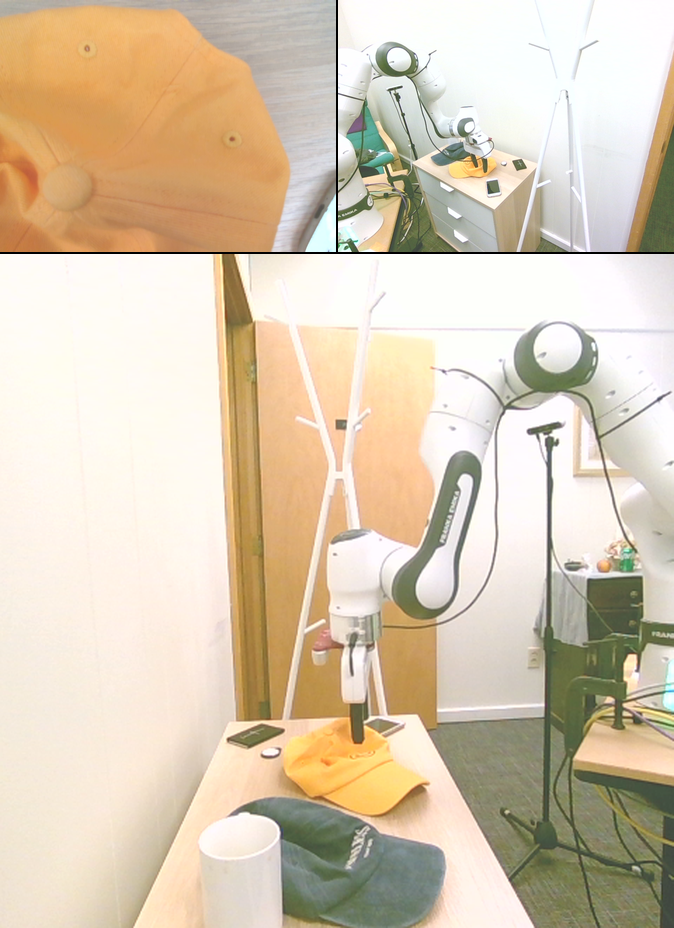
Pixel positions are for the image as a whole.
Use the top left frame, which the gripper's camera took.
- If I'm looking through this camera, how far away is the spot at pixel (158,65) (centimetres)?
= 14.6
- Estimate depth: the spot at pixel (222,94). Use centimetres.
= 14.7
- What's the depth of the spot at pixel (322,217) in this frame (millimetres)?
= 182
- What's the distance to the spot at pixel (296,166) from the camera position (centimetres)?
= 18.9
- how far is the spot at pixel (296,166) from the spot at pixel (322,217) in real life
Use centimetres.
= 3.1
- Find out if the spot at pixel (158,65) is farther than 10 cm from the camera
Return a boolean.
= true
